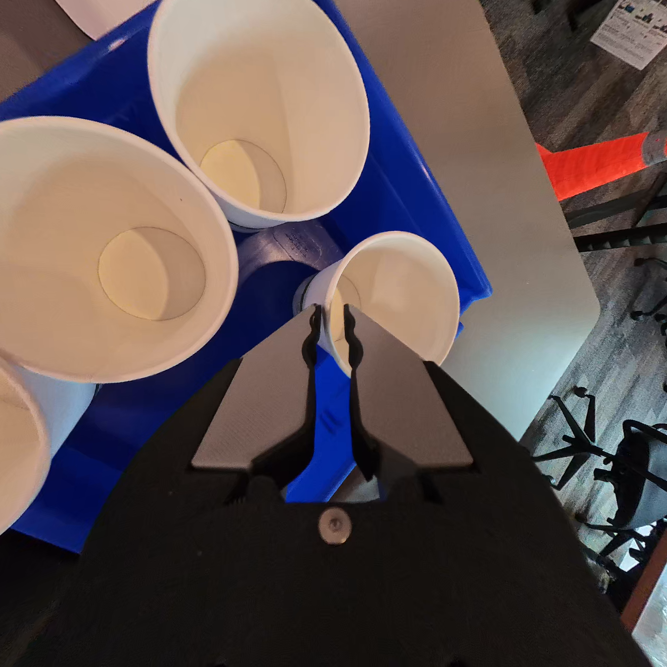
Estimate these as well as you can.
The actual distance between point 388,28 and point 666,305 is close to 3.25 m.
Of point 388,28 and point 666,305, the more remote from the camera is point 666,305.
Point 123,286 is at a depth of 0.19 m.
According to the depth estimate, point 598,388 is 1.99 m from the camera.
